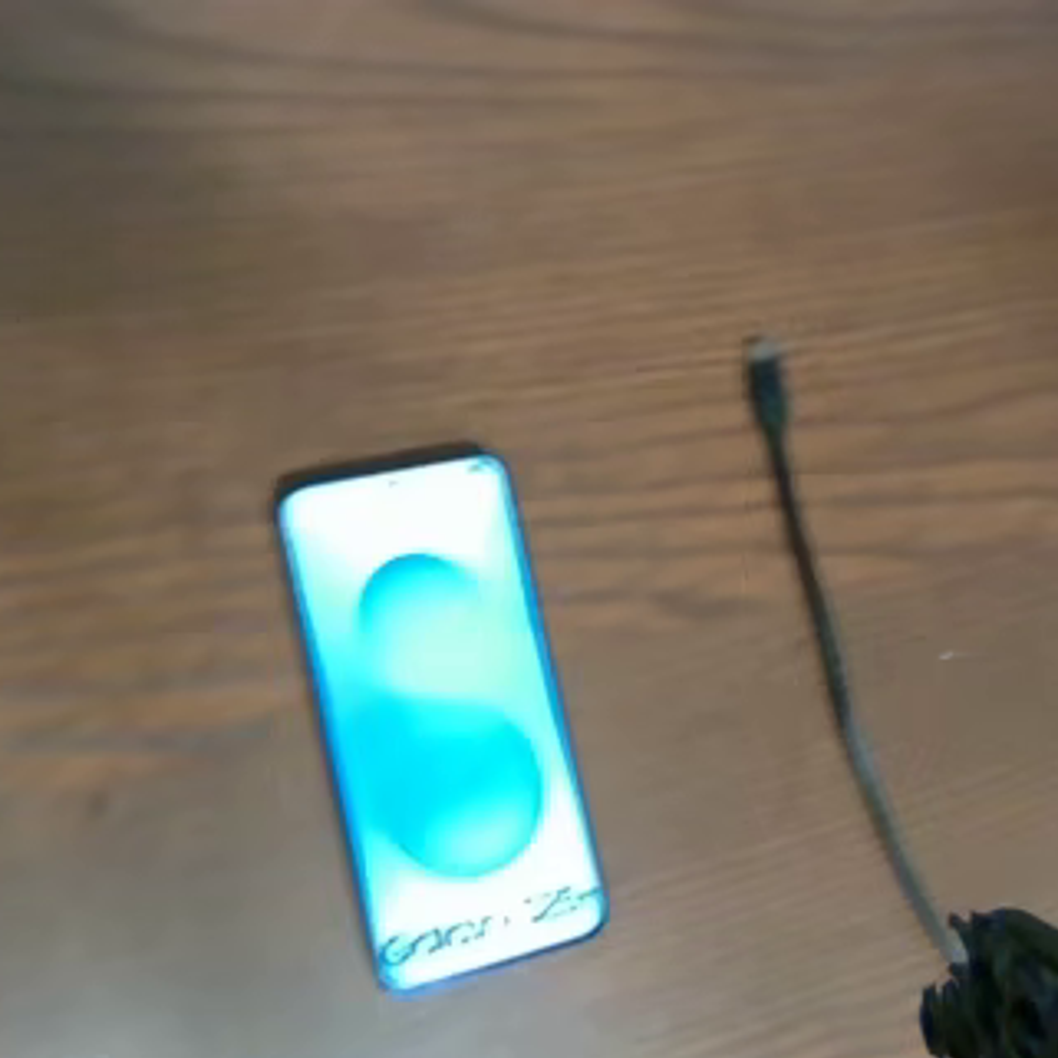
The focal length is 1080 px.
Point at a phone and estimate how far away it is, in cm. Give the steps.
Pixel: (400, 525)
Opposite edges: (387, 459), (496, 965)
Size in pixels = sqrt((496 - 387)^2 + (965 - 459)^2) = 518 px
Physical size ≈ 16.3 cm
Depth = focal length * physical size / size in pixels = 1080 * 16.3 / 518 = 34.0 cm
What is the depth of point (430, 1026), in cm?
33.0
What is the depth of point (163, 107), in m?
0.348
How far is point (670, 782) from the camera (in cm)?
35.9
